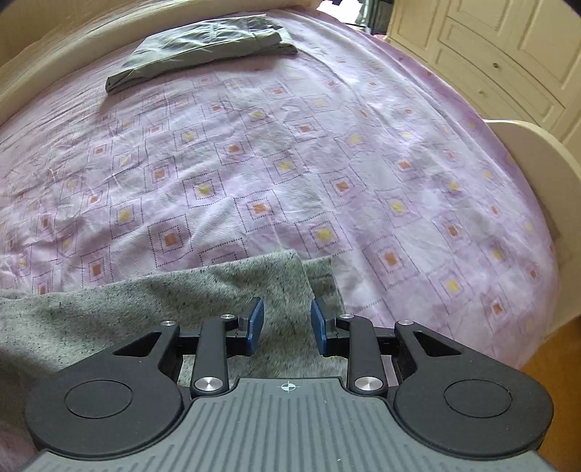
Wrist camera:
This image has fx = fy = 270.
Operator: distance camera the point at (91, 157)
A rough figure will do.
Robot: The distance between the lens and the point at (91, 157) is 10 inches.
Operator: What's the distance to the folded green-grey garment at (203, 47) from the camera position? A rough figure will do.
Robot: From where the picture was taken, the folded green-grey garment at (203, 47) is about 14 inches away.
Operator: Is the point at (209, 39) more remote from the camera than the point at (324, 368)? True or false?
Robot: true
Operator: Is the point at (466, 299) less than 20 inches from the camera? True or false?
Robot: true
